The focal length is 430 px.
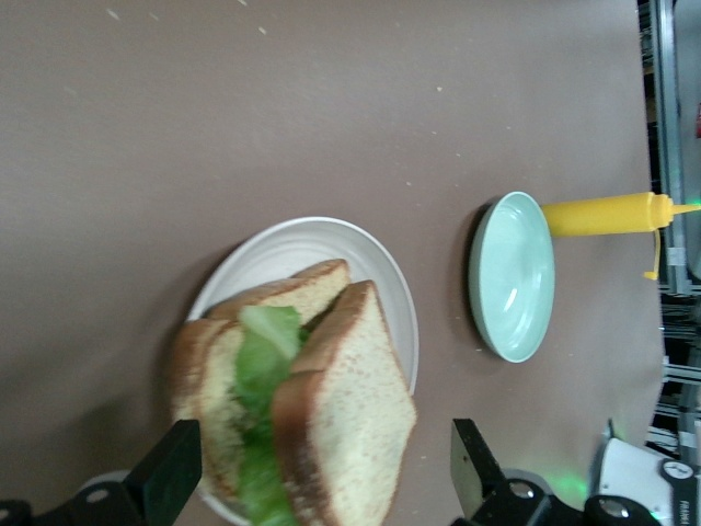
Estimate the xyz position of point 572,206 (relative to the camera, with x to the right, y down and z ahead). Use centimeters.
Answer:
(28.6, -8.0, 55.3)

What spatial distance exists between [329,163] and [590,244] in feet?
2.19

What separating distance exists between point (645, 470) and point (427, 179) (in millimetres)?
747

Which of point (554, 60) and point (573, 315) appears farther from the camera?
point (573, 315)

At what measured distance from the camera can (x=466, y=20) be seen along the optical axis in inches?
18.44

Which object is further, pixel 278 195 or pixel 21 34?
pixel 278 195

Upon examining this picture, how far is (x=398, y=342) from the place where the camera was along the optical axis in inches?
13.78

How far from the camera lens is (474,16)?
0.48 metres

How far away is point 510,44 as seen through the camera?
1.808 ft

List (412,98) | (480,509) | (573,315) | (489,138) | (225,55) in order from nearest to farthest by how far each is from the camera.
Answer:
(480,509) → (225,55) → (412,98) → (489,138) → (573,315)

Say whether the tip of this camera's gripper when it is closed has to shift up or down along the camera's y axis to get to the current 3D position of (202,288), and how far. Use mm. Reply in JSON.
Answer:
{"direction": "up", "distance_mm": 50}

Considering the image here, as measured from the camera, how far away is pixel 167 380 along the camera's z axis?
235mm

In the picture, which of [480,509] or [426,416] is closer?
[480,509]

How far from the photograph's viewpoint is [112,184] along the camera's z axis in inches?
8.46

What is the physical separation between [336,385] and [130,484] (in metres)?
0.11

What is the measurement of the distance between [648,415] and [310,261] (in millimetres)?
1318

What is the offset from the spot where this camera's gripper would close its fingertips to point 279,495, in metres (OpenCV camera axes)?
(-0.028, 0.055, 0.053)

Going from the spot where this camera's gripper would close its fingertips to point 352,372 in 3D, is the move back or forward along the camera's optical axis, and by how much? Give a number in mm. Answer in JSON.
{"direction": "forward", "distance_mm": 61}

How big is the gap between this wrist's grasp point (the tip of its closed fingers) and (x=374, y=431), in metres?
0.08

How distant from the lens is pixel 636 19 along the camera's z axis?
1108 mm

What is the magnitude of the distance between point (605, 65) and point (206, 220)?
970 mm

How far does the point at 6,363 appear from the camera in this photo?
0.18 metres

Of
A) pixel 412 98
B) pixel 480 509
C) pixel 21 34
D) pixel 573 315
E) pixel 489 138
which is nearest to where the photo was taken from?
pixel 480 509

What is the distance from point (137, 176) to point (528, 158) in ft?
1.71

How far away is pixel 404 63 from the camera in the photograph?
0.39 m

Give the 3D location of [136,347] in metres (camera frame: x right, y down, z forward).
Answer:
(-0.115, 0.042, 0.223)

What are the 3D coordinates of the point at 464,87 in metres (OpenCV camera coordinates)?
(0.122, -0.199, 0.466)
